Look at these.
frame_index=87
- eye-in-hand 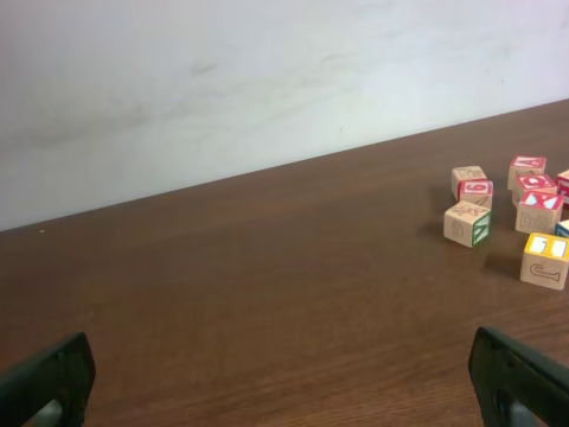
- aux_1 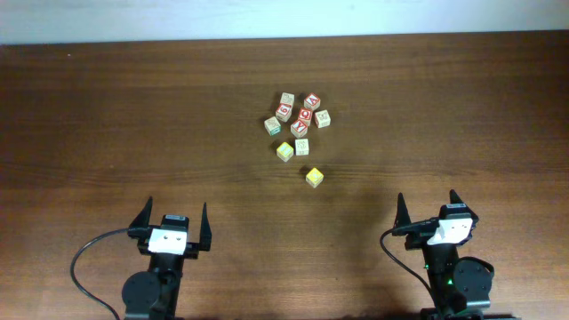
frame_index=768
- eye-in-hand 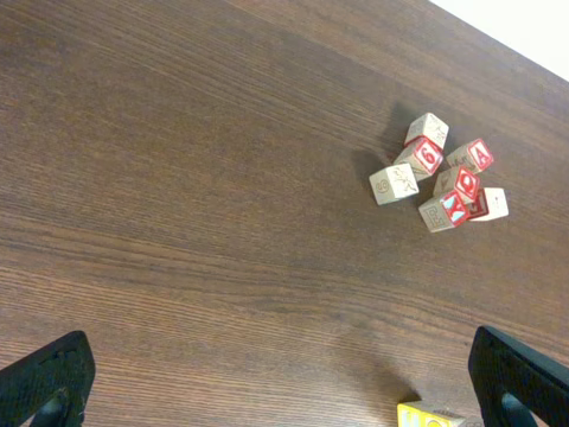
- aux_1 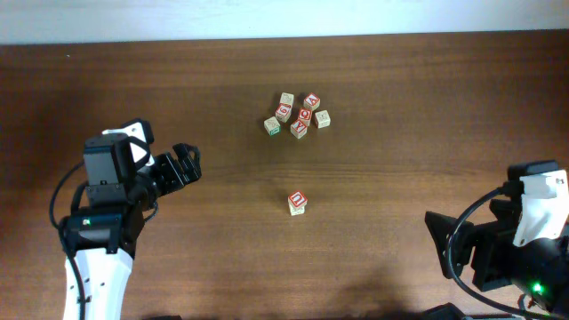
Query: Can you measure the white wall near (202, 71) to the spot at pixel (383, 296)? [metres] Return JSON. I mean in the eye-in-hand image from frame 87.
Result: {"estimate_m": 0.416}
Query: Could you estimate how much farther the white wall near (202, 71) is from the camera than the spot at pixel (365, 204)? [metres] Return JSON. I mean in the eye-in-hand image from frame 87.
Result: {"estimate_m": 0.081}
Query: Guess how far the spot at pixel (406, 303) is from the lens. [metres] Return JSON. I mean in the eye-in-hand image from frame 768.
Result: {"estimate_m": 0.373}
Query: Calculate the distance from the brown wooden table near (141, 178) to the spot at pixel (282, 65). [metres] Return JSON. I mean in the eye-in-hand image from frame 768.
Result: {"estimate_m": 0.182}
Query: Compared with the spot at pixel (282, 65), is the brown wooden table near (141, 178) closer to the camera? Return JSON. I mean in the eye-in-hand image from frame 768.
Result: {"estimate": true}
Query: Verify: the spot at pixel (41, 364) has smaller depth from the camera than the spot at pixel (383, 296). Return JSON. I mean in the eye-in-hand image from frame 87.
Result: {"estimate": true}
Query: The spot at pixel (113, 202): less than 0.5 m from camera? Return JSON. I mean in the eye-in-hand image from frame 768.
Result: {"estimate": true}
